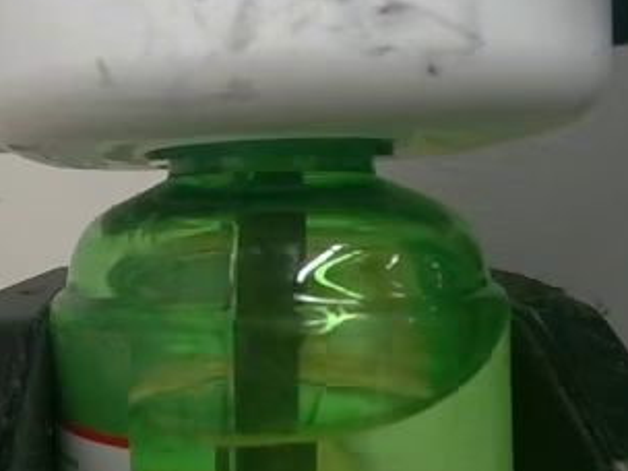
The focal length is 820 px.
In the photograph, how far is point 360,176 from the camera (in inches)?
2.81

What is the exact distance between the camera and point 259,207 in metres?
0.065

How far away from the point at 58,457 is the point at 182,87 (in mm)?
37

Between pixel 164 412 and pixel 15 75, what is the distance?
29 mm

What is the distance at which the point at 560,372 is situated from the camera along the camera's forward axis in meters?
0.072

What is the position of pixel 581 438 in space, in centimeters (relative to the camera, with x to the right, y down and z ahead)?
(2.0, 1.6, 6.7)

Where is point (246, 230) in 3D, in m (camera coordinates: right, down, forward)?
(-0.005, 0.000, 0.064)

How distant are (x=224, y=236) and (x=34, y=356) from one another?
0.82 inches

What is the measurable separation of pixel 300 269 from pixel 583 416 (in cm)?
2.5

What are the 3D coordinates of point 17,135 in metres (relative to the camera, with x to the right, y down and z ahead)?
(-0.023, -0.008, 0.060)

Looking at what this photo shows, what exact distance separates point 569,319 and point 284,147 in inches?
1.29

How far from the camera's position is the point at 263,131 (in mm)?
59

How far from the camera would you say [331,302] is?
0.065 metres

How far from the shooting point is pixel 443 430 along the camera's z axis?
0.068m

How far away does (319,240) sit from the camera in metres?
0.065

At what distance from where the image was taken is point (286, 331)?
64 mm

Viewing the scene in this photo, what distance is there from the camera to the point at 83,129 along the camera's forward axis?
0.058m
